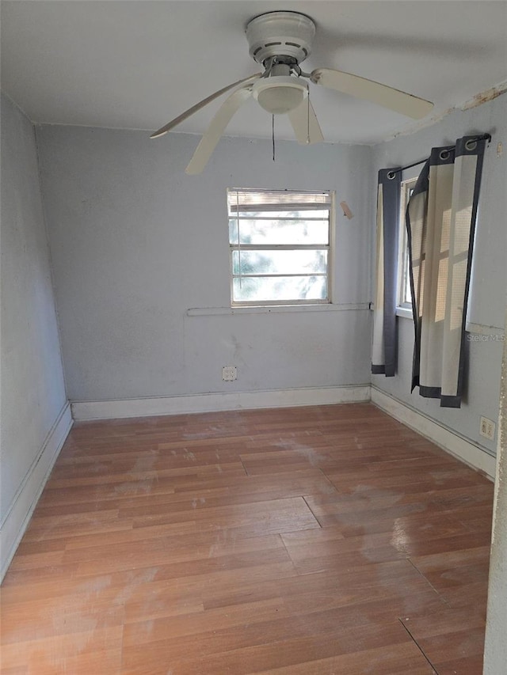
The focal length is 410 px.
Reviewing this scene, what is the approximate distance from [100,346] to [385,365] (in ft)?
7.76

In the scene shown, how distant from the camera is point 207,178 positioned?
3324 mm

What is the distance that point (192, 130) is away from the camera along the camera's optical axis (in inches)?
123

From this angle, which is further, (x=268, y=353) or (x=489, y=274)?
(x=268, y=353)

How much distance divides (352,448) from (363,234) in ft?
6.16

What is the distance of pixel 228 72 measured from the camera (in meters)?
2.11

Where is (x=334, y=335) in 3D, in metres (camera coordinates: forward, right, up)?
(3.75, 0.74, 0.01)

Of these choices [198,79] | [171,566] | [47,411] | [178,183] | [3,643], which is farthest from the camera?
[178,183]

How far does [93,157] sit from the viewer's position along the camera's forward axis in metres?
3.12

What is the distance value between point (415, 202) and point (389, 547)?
7.24ft

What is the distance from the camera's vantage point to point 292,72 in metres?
1.78

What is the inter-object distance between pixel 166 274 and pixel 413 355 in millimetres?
2050

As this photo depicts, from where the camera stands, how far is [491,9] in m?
1.58

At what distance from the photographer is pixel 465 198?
8.13ft

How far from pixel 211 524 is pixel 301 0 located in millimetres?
2334

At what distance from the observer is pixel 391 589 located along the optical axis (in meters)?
1.70

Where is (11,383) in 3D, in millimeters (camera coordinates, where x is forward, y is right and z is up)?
(2113, -1250, -237)

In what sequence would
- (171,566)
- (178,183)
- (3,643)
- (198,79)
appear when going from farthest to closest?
1. (178,183)
2. (198,79)
3. (171,566)
4. (3,643)

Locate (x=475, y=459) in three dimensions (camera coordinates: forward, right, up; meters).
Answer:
(2.62, 1.42, -0.78)

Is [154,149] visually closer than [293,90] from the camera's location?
No

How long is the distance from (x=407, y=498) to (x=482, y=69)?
7.64ft

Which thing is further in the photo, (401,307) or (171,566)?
(401,307)

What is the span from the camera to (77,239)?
3211 mm
